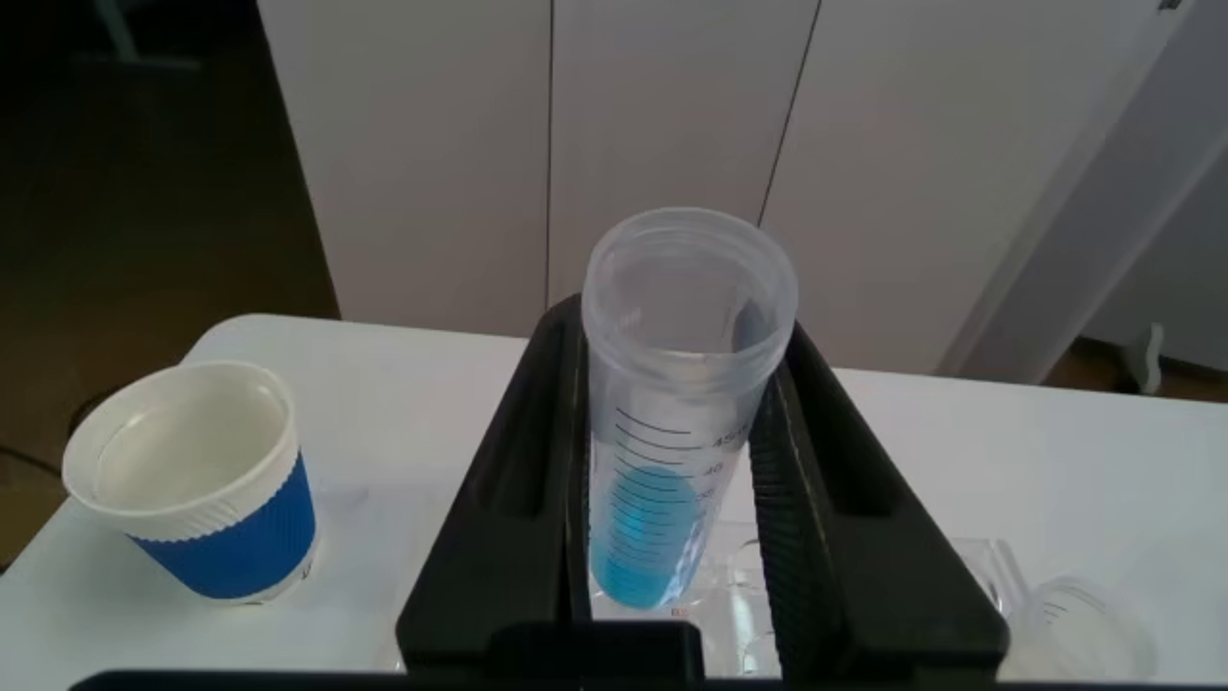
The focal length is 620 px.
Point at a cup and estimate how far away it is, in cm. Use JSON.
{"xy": [185, 471], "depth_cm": 24.0}
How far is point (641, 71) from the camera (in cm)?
97.9
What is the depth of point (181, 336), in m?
1.494
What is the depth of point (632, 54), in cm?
96.0
